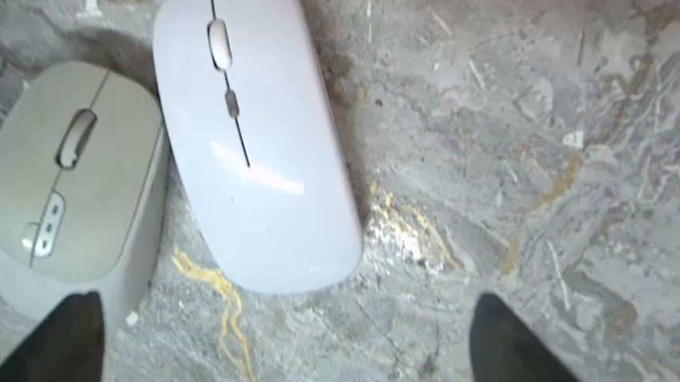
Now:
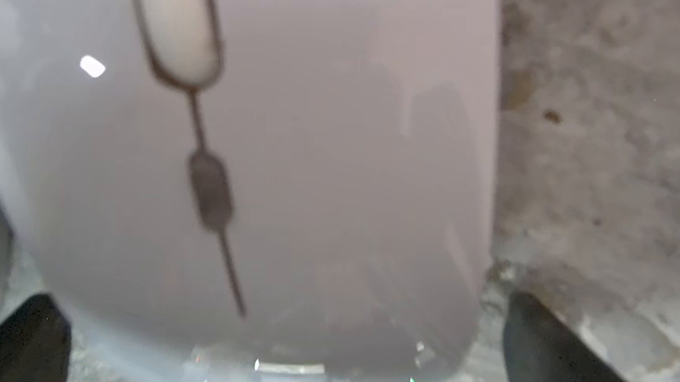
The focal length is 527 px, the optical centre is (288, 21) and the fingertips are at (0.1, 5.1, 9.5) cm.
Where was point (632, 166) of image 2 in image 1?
[422, 124]
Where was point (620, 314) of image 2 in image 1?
[463, 225]
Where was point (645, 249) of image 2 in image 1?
[452, 173]
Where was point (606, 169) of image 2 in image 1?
[412, 127]
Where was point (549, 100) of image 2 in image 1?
[374, 95]
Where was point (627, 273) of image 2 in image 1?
[452, 192]
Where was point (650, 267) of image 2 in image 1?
[461, 187]
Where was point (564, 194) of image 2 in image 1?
[401, 145]
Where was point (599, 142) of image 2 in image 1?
[403, 112]
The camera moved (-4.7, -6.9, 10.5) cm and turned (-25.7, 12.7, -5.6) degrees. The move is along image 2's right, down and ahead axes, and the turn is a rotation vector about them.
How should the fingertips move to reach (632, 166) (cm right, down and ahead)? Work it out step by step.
In image 1: (422, 124)
Lens distortion: small
Without the rotation = (422, 124) rotated by (25.7, -12.7, 5.6) degrees = (303, -110)
Disparity in x = 303 - 632 = -329 px
Pixels from centre = 303 - 288 = 15 px
Depth = (focal length * move right - pixels from centre * move ahead) / disparity = (527 * (-4.7) - 15 * 10.5) / (-329) = (-2476.9 - 157.5) / (-329) = -2634.4 / (-329) = 8.0 cm
Right of the camera = (x - centre x) * depth / focal length = (632 - 288) * 8.0 / 527 = 5.2 cm
Down from the camera = (y - centre y) * depth / focal length = (166 - 21) * 8.0 / 527 = 2.2 cm
Offset = (right, down, depth) - fingertips = (5.2, 2.2, 8.0) - (0.1, 5.1, 9.5) = (5.1, -2.9, -1.5) cm
Is that point where the fingertips would close? no
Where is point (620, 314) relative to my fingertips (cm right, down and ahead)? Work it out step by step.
In image 1: (463, 225)
Lens distortion: small
Without the rotation = (463, 225) rotated by (25.7, -12.7, 5.6) degrees = (324, -16)
Disparity in y = -16 - 314 = -330 px
Pixels from centre = -16 - 21 = -37 px
Depth = (focal length * move down - pixels from centre * move ahead) / disparity = (527 * (-6.9) - (-37) * 10.5) / (-330) = (-3636.3 - (-388.5)) / (-330) = -3247.8 / (-330) = 9.8 cm
Right of the camera ≈ 6.2 cm
Down from the camera ≈ 5.1 cm
Offset = (right, down, depth) - fingertips = (6.2, 5.1, 9.8) - (0.1, 5.1, 9.5) = (6.1, 0.0, 0.3) cm
Is that point where the fingertips would close? no
